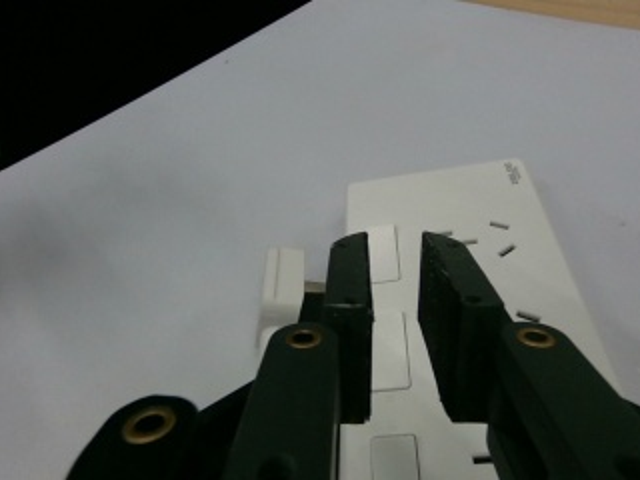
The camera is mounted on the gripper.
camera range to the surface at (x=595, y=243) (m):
0.183
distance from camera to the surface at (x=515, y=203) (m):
0.178
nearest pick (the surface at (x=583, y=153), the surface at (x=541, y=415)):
surface at (x=541, y=415)
